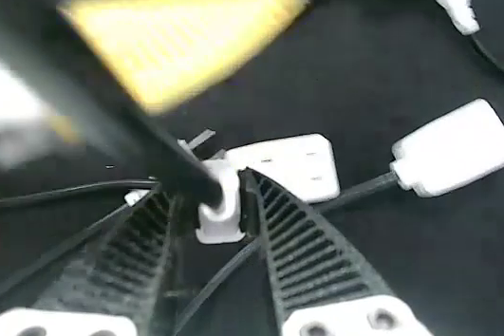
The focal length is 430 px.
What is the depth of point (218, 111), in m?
0.23
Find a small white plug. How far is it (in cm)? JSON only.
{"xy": [467, 144], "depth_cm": 20.3}
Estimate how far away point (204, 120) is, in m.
0.22
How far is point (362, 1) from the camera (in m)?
0.25
